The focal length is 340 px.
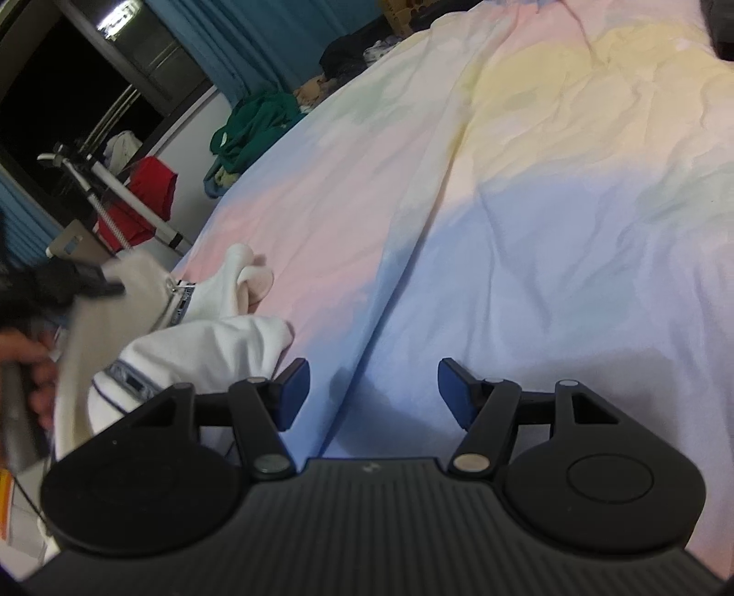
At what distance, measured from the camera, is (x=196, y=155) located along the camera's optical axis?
1.395 meters

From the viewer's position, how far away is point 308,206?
1.215 feet

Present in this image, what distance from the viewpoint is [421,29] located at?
84.8 cm

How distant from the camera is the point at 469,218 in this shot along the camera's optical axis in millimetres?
233

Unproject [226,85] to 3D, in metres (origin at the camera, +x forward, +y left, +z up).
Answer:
(1.233, 0.651, 0.900)

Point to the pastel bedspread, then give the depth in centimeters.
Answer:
[527, 239], 19.5 centimeters

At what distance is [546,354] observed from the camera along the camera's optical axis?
0.476 feet

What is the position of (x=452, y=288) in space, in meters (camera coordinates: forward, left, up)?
(0.203, -0.048, -0.001)

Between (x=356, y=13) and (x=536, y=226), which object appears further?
(x=356, y=13)

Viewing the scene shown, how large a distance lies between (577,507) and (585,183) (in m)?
0.218

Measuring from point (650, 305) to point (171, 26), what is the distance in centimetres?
169.9

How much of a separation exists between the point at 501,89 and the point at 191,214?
159.1 centimetres

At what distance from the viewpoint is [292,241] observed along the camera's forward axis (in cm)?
34.6

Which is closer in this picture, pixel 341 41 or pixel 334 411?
pixel 334 411

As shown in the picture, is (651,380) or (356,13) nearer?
(651,380)

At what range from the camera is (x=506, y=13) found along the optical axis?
43.0cm

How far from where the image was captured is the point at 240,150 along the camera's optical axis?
1.105m

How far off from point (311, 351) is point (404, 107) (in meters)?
0.324
